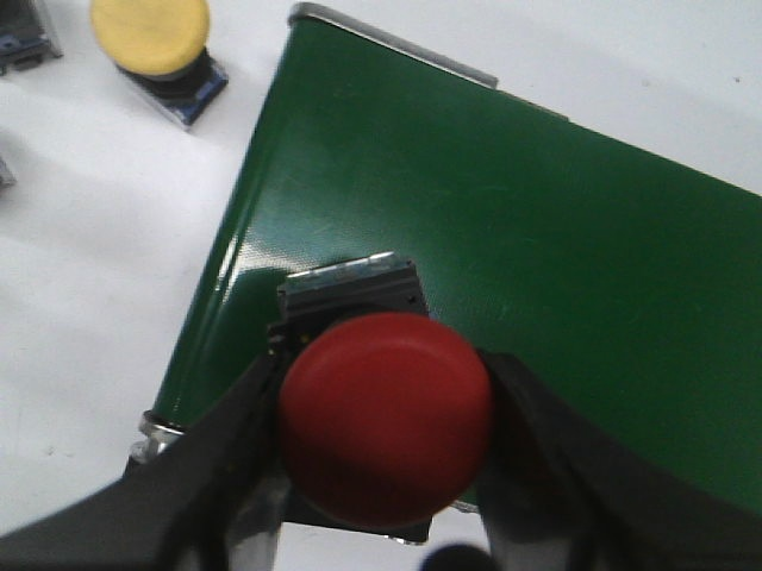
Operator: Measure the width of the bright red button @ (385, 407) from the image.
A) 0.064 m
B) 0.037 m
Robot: B) 0.037 m
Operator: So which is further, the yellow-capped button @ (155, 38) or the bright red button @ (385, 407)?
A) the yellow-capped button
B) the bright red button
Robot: A) the yellow-capped button
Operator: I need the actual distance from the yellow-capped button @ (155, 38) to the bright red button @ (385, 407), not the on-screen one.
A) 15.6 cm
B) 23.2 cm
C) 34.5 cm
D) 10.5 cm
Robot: A) 15.6 cm
